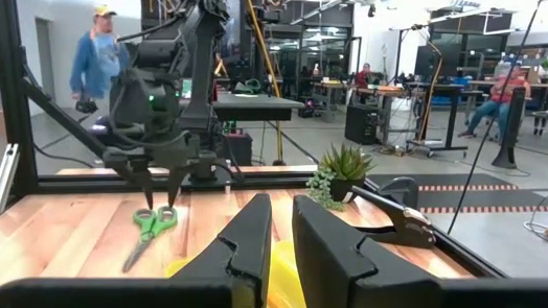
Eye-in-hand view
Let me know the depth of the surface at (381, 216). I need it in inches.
26.2
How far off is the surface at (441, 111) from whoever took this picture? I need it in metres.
5.348
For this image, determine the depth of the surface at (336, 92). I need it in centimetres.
587.2
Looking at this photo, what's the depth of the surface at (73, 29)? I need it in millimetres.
5027
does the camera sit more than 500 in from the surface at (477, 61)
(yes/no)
no
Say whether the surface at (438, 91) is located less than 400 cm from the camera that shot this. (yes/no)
no
